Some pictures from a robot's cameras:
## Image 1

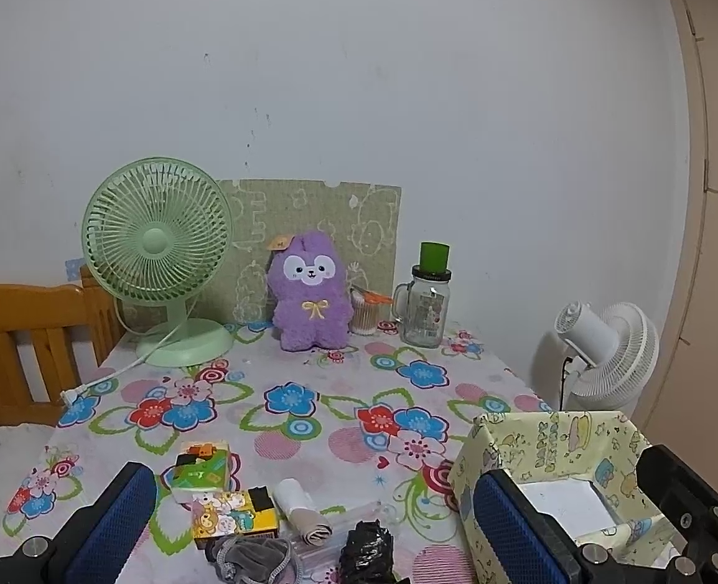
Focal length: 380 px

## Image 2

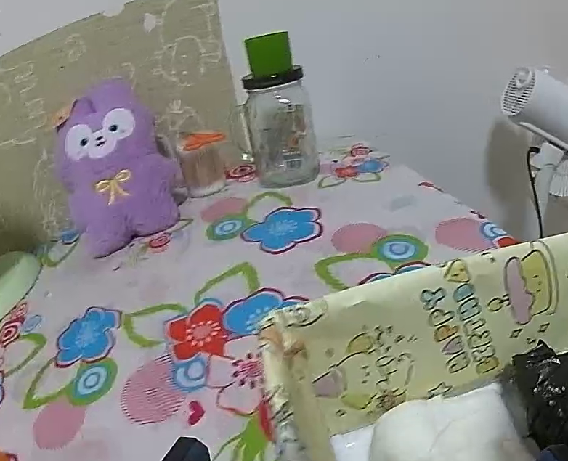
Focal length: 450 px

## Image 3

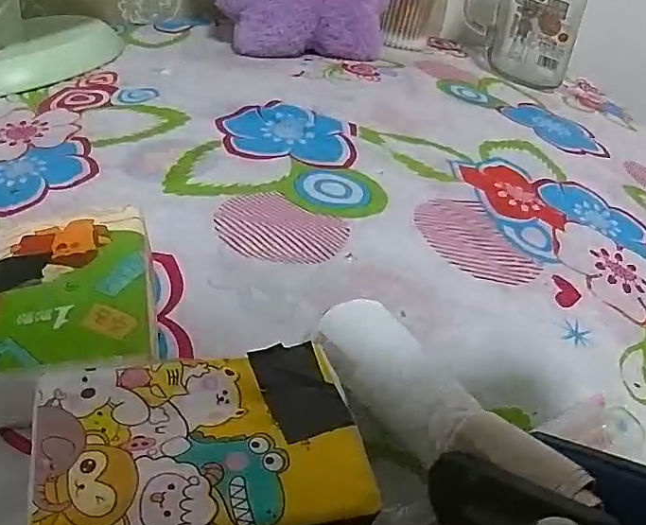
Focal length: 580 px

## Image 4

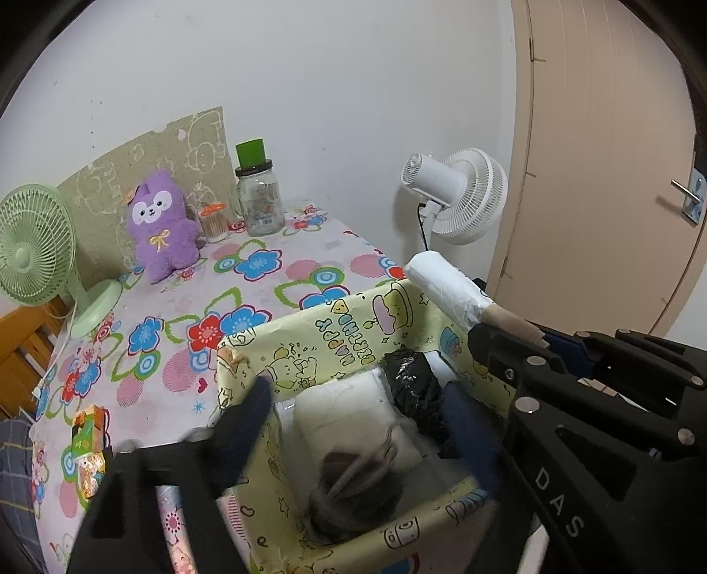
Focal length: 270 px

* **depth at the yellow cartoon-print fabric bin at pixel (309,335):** 189 millimetres.
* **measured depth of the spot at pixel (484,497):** 90 millimetres.
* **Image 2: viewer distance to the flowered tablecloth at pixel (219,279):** 399 millimetres.
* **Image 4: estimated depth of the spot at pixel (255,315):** 330 millimetres.
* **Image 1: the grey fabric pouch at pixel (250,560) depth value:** 207 millimetres.
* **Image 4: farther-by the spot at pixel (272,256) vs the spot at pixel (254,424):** 350 millimetres.
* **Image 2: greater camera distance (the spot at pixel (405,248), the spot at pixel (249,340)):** The spot at pixel (405,248).
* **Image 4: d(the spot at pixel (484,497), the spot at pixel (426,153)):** 867 millimetres.
